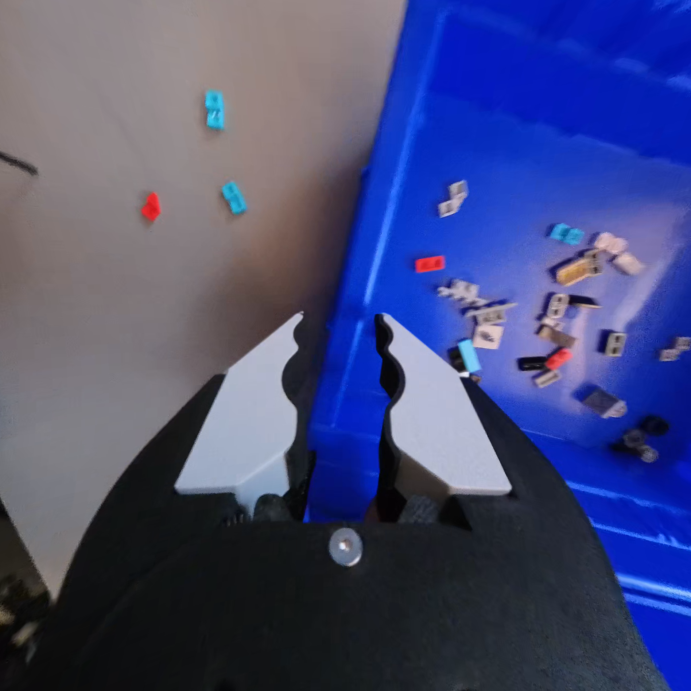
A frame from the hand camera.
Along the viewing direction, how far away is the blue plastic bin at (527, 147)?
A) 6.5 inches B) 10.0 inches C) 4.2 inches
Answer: A
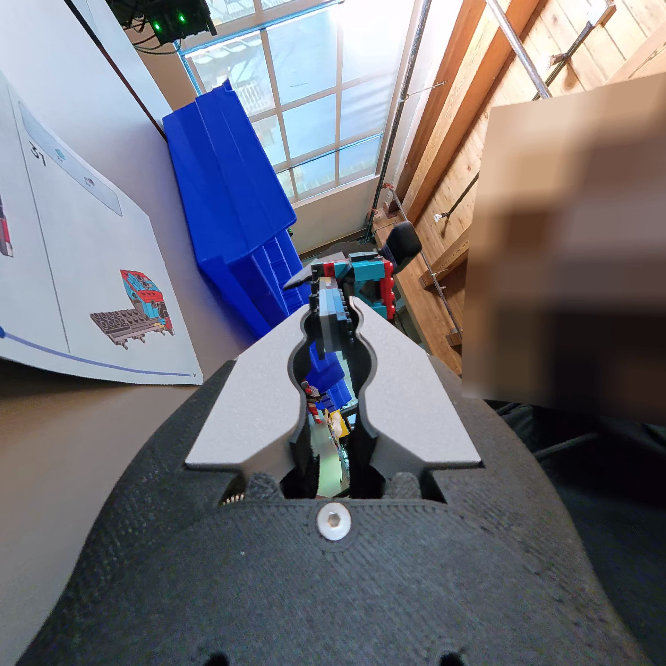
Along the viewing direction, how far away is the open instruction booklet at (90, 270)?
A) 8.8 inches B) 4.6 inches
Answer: B
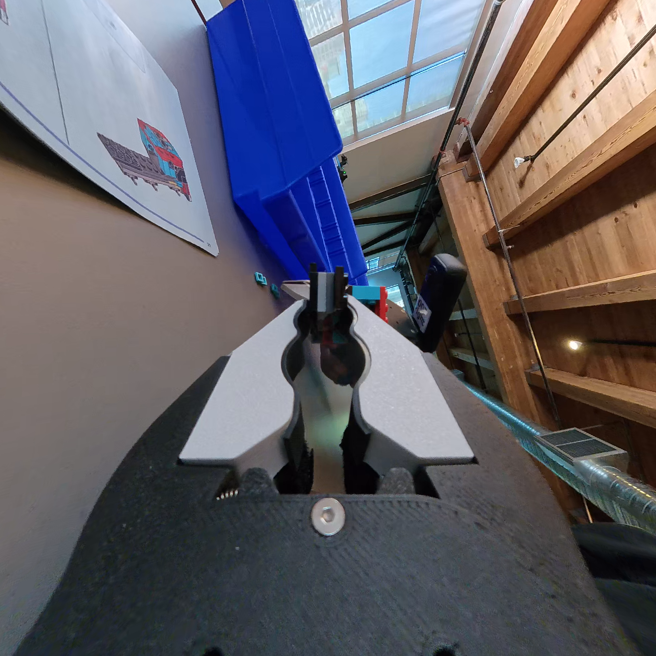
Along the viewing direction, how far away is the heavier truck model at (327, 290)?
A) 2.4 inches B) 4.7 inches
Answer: B
